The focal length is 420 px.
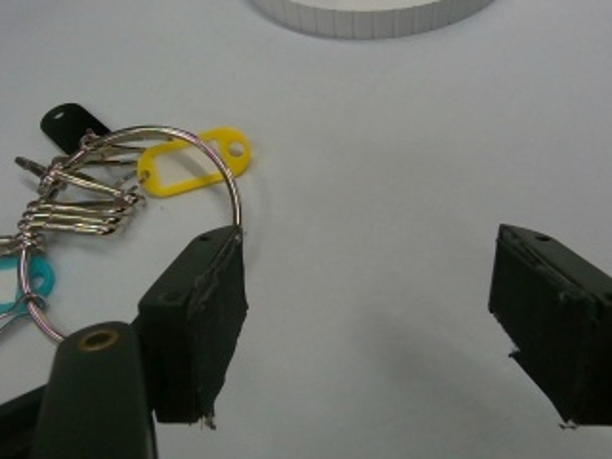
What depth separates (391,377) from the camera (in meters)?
0.134

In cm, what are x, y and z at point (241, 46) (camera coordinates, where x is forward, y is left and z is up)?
(22.6, 3.4, 9.8)

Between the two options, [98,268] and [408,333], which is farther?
[98,268]

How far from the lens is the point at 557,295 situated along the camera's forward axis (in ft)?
0.236

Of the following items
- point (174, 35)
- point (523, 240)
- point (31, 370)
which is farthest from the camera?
point (174, 35)

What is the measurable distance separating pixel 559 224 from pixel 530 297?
8.8 centimetres

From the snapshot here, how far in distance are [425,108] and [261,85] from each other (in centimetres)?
8.2

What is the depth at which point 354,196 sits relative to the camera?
6.68 inches

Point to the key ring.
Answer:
(142, 192)

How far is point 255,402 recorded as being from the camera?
0.136 metres

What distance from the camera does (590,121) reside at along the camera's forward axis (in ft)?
0.567

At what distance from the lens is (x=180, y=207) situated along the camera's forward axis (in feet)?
0.583

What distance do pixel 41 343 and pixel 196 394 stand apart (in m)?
0.115

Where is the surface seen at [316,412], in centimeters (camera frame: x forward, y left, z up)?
(13.2, -0.4, -5.8)

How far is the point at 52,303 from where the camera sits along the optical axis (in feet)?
0.536

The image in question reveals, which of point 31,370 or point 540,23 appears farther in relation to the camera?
point 540,23

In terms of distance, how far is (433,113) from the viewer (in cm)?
18.6

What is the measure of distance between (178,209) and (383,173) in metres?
0.087
